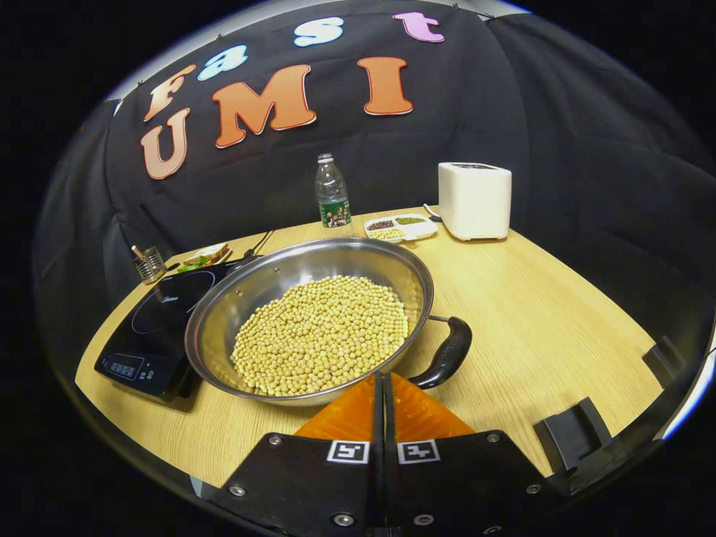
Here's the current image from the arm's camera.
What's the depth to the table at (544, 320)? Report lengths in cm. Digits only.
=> 20.4
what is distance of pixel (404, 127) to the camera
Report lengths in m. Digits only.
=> 0.615
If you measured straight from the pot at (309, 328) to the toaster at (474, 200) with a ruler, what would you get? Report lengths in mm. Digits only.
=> 348
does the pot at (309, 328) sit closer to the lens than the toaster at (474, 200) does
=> yes
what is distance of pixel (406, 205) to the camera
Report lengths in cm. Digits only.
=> 74.9
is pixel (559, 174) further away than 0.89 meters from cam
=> no
